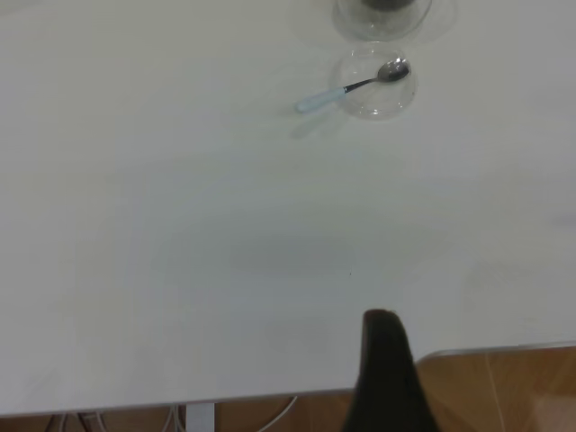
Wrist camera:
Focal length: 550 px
Checking: how far is the spoon @ (346, 91) from my camera right now? (Unit: m) No need to be exact. Number only.
Answer: 0.57
For this image, determine the depth of pixel (231, 256). (Unit: m) No need to be exact. Number only.
Answer: 0.50
Please estimate how far the spoon @ (346, 91) lies from pixel (101, 31). (Unit: m) No need to be exact. Number only.
Answer: 0.28
Distance of pixel (229, 185) from the lens? (Unit: m) No need to be exact. Number only.
Answer: 0.53
distance camera pixel (216, 58)
(Unit: m) No need to be exact. Number only.
Answer: 0.60
which is deeper pixel (101, 31) or pixel (290, 316)
Answer: pixel (101, 31)
